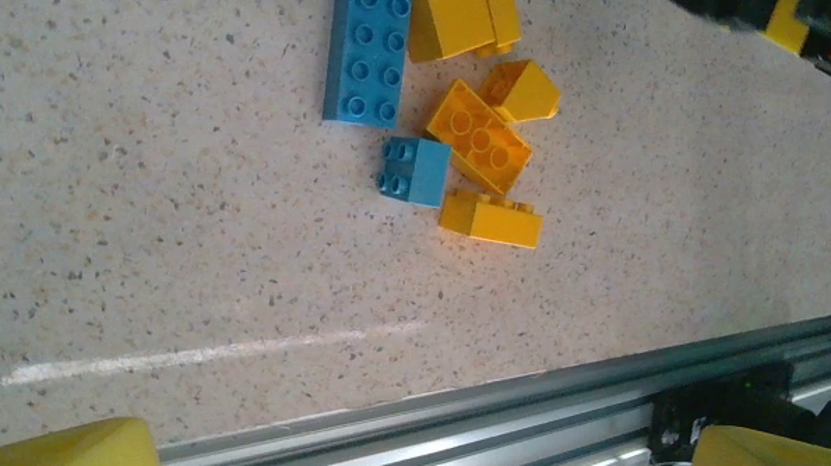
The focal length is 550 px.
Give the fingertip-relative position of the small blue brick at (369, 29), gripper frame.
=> 2.6 centimeters to the left, 5.1 centimeters up, 19.8 centimeters forward
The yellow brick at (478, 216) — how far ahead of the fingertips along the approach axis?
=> 19.6 centimeters
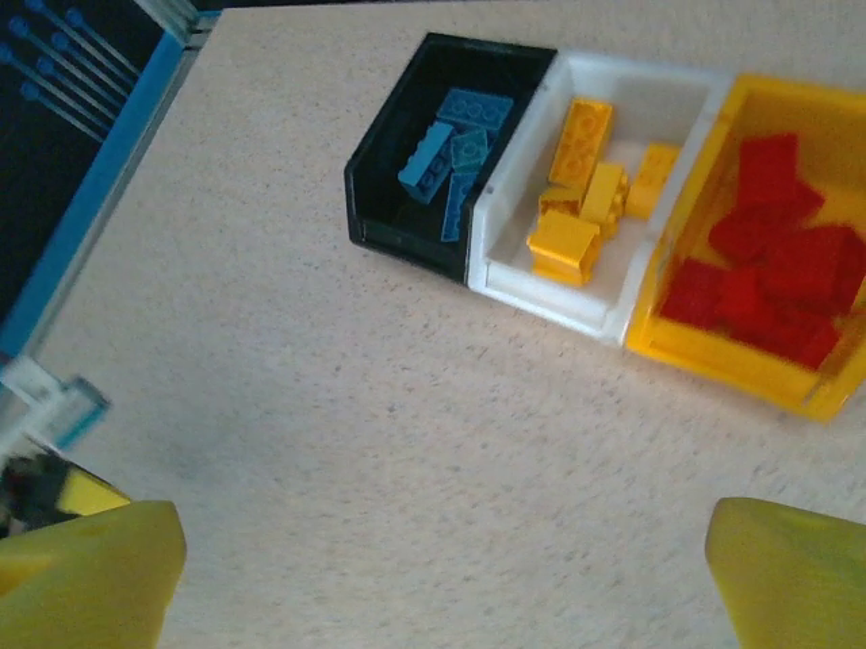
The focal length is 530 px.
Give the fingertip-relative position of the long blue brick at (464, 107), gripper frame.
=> 2.3 centimeters to the right, 4.2 centimeters up, 43.7 centimeters forward
